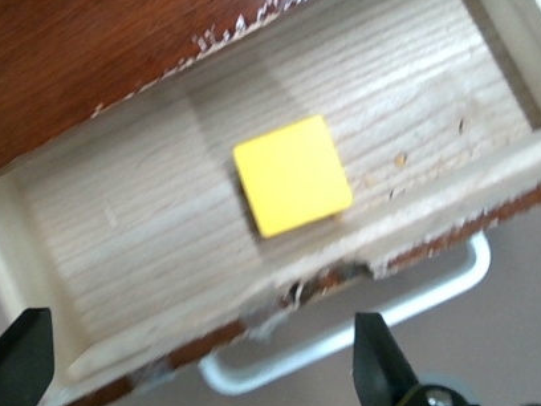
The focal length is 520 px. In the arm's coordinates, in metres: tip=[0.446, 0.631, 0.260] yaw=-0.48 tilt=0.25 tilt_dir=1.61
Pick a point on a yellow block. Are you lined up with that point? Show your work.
Yellow block: pixel (289, 167)
Where the gripper would land: (253, 260)
Error right in the picture ≈ 0.024 m
Error up in the picture ≈ 0.053 m
Picture right, in the arm's axes = (cos(yaw), sin(yaw)) = (cos(-0.48), sin(-0.48)) = (0.887, -0.462)
Picture up, in the arm's axes = (-sin(yaw), cos(yaw)) = (0.462, 0.887)
Move = error right * picture right + error up * picture up = 0.024 * (0.887, -0.462) + 0.053 * (0.462, 0.887) = (0.046, 0.036) m
Goal = tip + move = (0.446, 0.631) + (0.046, 0.036) = (0.492, 0.667) m
Length of the move = sqrt(0.046^2 + 0.036^2) = 0.058 m
Lined up (within 0.02 m)? 0.058 >= 0.02, so no
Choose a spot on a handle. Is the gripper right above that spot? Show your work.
Handle: pixel (228, 380)
Where the gripper would land: (253, 260)
Error right in the picture ≈ -0.012 m
Error up in the picture ≈ -0.060 m
Picture right, in the arm's axes = (cos(yaw), sin(yaw)) = (cos(-0.48), sin(-0.48)) = (0.887, -0.462)
Picture up, in the arm's axes = (-sin(yaw), cos(yaw)) = (0.462, 0.887)
Move = error right * picture right + error up * picture up = -0.012 * (0.887, -0.462) + (-0.060) * (0.462, 0.887) = (-0.038, -0.048) m
Goal = tip + move = (0.446, 0.631) + (-0.038, -0.048) = (0.408, 0.583) m
Length of the move = sqrt((-0.038)^2 + (-0.048)^2) = 0.061 m
Lined up (within 0.02 m)? 0.061 >= 0.02, so no
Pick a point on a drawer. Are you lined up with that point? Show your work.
Drawer: pixel (460, 94)
Where the gripper would land: (253, 260)
Error right in the picture ≈ 0.125 m
Error up in the picture ≈ 0.098 m
Picture right, in the arm's axes = (cos(yaw), sin(yaw)) = (cos(-0.48), sin(-0.48)) = (0.887, -0.462)
Picture up, in the arm's axes = (-sin(yaw), cos(yaw)) = (0.462, 0.887)
Move = error right * picture right + error up * picture up = 0.125 * (0.887, -0.462) + 0.098 * (0.462, 0.887) = (0.156, 0.029) m
Goal = tip + move = (0.446, 0.631) + (0.156, 0.029) = (0.602, 0.660) m
Length of the move = sqrt(0.156^2 + 0.029^2) = 0.159 m
Lined up (within 0.02 m)? 0.159 >= 0.02, so no
